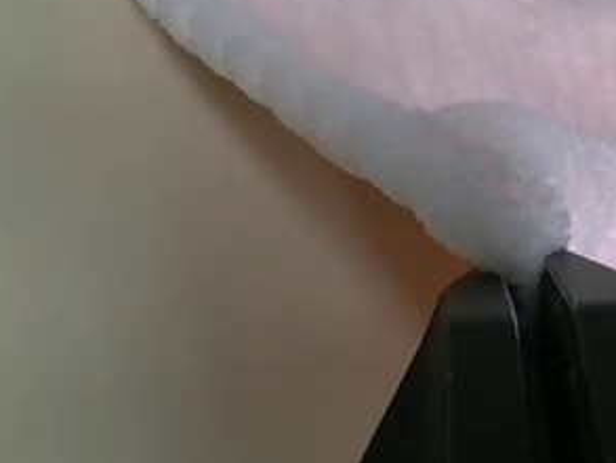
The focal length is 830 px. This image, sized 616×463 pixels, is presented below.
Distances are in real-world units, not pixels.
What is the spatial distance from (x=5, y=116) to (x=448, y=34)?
0.105 meters

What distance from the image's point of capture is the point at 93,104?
0.475 feet

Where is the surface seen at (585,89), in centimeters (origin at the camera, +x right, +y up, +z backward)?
(7.6, 3.9, -22.1)

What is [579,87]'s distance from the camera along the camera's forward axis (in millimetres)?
219

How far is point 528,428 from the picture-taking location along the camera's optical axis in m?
0.064

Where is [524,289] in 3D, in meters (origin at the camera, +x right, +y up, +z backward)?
(0.022, -0.006, -0.084)

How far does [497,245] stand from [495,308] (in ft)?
0.047

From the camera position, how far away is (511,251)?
8.7 centimetres

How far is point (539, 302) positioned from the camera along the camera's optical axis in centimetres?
8.1

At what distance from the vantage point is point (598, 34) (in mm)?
231

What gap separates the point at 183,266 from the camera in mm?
144

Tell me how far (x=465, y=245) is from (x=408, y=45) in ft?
0.351

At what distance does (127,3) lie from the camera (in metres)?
0.154

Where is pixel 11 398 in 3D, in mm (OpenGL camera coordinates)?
(-42, -24, -126)

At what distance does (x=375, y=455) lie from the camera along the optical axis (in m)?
0.067
